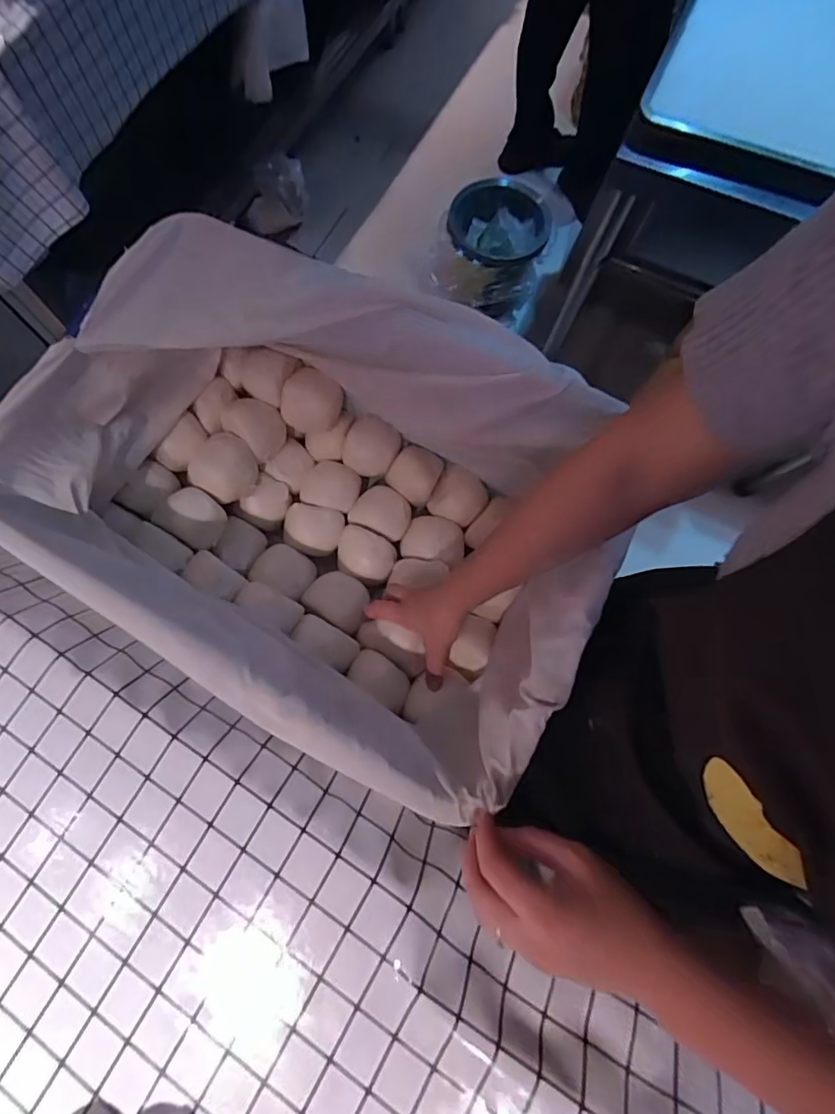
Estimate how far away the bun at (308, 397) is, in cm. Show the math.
Opposite edges: (306, 366), (306, 436)
Real span ≈ 9.9 cm
Apparent span = 436 - 366 = 70 px
Focal length ≈ 530 px
Depth = focal length · real span / apparent span = 530 · 9.9 / 70 = 75.0 cm
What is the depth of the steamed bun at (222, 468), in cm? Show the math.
Opposite edges: (196, 450), (254, 488)
Real span ≈ 9.3 cm
Apparent span = √((254 - 196)² + (488 - 450)²) = 69 px
Depth = focal length · real span / apparent span = 530 · 9.3 / 69 = 71.4 cm
